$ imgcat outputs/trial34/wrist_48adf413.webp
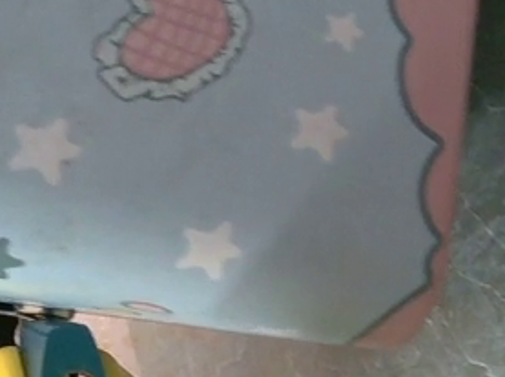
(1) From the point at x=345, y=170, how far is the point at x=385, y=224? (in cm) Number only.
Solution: 0.8
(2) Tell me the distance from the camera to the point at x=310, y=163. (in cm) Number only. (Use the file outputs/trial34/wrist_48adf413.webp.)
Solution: 8.1
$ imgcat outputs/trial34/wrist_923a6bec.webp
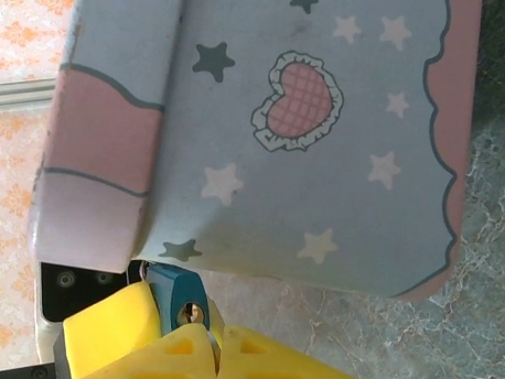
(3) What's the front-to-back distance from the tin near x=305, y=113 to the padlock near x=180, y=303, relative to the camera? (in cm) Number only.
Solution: 4.5
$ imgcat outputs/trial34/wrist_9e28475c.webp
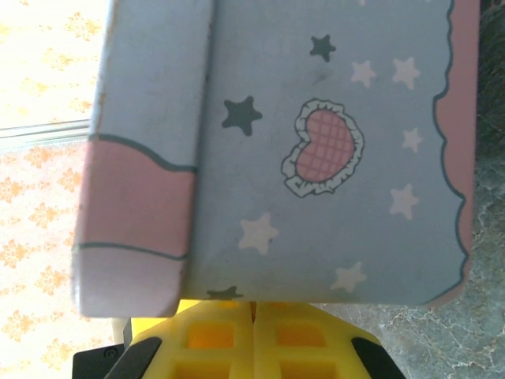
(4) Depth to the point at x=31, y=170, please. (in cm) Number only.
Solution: 69.3
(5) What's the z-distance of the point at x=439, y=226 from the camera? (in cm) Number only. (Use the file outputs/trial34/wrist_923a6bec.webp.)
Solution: 8.0
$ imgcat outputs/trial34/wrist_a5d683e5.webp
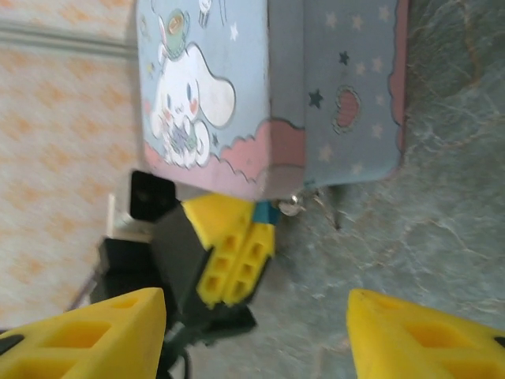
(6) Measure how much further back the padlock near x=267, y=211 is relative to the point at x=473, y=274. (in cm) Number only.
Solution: 4.9
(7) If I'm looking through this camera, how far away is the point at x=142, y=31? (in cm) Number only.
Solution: 21.1
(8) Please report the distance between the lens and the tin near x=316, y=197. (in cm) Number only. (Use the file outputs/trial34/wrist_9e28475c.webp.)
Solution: 5.7
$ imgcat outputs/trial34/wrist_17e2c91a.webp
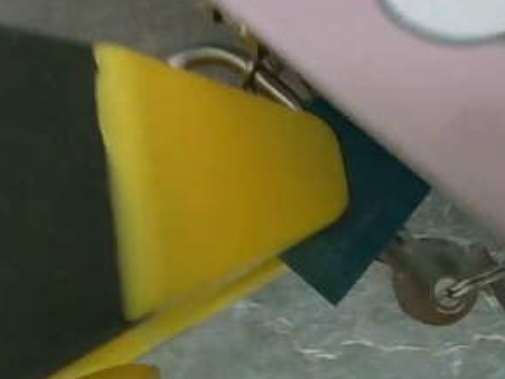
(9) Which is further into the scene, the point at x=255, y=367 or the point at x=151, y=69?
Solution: point at x=255, y=367
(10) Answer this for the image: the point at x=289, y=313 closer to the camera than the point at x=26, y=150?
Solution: No.
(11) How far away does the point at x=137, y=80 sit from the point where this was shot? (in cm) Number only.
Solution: 8.8
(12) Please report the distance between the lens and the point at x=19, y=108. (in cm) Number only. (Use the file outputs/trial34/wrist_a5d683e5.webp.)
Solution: 62.5
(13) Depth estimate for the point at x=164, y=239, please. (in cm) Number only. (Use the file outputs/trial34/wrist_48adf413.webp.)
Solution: 7.8
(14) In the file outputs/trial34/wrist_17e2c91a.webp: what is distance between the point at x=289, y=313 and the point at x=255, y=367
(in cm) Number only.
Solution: 1.9
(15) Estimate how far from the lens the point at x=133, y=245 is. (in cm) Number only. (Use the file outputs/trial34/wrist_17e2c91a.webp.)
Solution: 8.3
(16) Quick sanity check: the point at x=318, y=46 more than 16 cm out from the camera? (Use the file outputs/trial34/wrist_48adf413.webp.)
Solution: No.
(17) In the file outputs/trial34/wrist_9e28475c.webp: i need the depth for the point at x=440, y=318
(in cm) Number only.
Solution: 12.0
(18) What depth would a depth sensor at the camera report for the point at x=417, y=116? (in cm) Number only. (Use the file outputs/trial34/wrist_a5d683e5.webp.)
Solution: 13.0
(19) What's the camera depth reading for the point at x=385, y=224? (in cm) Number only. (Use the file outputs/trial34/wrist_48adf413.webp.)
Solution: 8.2
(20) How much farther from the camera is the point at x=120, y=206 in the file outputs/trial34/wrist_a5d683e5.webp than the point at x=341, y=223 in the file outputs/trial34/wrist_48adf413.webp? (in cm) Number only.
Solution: 13.6
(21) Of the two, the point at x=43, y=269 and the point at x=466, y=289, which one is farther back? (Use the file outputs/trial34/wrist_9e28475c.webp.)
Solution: point at x=43, y=269
